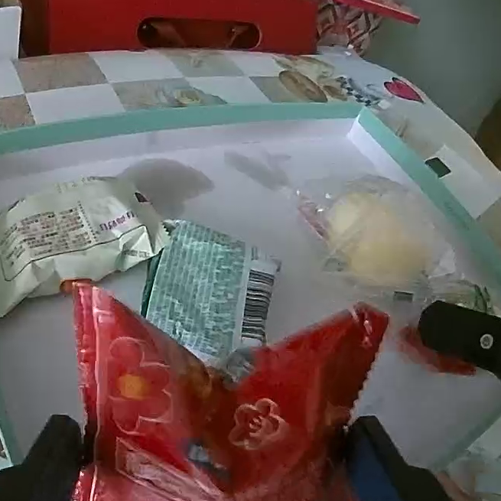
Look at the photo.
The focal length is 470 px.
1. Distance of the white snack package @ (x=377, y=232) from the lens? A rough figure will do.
I'd estimate 22 centimetres.
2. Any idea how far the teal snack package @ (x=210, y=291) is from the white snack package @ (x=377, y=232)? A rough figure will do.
Around 10 centimetres, point to point.
